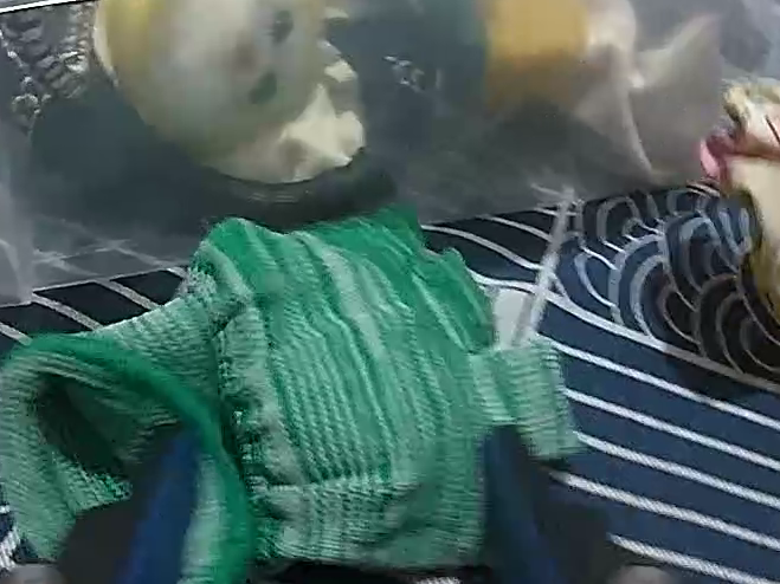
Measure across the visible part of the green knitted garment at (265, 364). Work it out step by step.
Actual size ≈ 5.9 cm
Edge pixels: (230, 220), (314, 561)
Size in pixels = sqrt((314 - 230)^2 + (561 - 220)^2) = 351 px
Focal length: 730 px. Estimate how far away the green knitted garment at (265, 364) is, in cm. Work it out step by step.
Depth = focal length * actual size / size in pixels = 730 * 5.9 / 351 = 12.3 cm
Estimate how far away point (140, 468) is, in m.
0.099
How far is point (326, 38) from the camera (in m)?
0.124
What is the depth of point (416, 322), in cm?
12.5
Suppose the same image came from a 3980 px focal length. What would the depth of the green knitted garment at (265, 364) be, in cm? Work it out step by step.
Depth = focal length * actual size / size in pixels = 3980 * 5.9 / 351 = 66.9 cm
